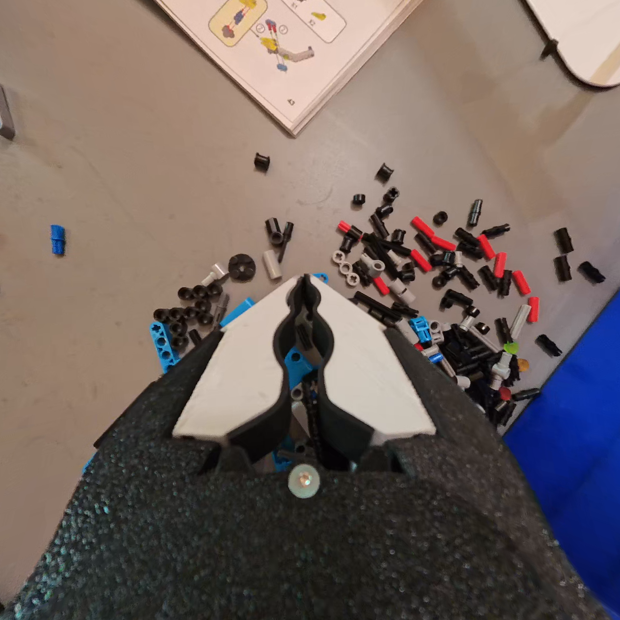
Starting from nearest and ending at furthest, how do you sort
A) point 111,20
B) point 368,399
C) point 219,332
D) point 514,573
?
1. point 514,573
2. point 368,399
3. point 219,332
4. point 111,20

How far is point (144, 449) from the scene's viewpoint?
6.1 cm

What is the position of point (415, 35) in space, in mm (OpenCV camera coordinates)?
(66, -171, 168)

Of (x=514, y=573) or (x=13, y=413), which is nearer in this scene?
(x=514, y=573)

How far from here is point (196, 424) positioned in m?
0.066

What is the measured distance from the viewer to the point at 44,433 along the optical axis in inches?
6.10

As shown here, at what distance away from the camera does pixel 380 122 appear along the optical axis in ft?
0.551

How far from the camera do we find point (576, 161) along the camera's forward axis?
0.588 ft

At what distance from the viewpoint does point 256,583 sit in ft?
0.133

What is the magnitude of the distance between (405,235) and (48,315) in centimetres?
21.4

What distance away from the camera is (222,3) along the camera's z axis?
0.153 meters

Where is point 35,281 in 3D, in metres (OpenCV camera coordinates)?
(-0.155, -0.016, 0.153)

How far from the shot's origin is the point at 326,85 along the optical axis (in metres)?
0.161

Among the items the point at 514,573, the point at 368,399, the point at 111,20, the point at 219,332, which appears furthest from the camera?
the point at 111,20

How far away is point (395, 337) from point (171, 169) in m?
0.157

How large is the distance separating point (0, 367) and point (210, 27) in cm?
22.6

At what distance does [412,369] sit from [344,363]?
20 mm

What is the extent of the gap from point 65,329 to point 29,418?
53 millimetres

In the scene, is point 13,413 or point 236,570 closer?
point 236,570

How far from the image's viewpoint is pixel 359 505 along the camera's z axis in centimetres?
4.9

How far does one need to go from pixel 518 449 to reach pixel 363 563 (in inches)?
6.74

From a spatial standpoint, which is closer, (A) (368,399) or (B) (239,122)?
(A) (368,399)

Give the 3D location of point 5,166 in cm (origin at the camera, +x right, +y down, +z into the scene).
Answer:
(-17.0, -8.0, 15.0)
